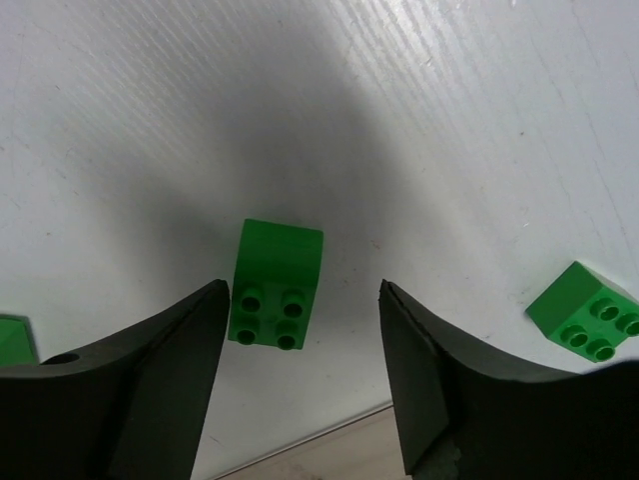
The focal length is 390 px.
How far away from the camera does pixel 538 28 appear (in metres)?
0.12

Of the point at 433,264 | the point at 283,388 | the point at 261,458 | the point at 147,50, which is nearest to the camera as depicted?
the point at 147,50

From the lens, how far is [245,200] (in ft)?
0.49

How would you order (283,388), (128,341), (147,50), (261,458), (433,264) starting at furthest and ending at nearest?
(261,458), (283,388), (433,264), (147,50), (128,341)

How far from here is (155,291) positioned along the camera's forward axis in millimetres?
170

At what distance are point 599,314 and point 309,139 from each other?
0.439 feet

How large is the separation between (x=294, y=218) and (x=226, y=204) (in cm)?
2.7

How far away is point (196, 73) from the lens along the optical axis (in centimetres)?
12.8

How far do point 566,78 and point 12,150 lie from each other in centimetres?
19.5

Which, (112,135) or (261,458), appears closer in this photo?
(112,135)

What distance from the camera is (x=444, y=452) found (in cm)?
7.4

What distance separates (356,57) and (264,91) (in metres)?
0.03

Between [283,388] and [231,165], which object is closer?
[231,165]

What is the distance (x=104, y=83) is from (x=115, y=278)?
3.11 inches

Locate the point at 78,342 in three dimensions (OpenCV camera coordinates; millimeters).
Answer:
(-114, 45, 183)

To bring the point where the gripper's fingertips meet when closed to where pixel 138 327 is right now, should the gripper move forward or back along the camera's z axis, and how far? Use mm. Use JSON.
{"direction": "back", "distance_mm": 53}

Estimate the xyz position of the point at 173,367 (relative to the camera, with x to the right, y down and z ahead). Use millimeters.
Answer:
(-35, 29, 93)

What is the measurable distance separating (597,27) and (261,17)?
0.11m

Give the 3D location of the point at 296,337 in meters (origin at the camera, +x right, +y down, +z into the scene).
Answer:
(-0.009, 0.036, 0.154)

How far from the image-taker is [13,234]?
0.506ft

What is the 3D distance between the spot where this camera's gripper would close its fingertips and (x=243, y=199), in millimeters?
41

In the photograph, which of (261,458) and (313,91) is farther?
(261,458)

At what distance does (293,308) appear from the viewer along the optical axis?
0.494ft

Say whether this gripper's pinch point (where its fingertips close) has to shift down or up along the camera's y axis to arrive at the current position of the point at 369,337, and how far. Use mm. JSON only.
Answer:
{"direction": "down", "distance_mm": 27}

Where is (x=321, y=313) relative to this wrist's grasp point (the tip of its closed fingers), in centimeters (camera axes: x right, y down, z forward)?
(0.7, 1.4, 2.9)

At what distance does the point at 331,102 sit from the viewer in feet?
0.44

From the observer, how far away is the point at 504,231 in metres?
0.16
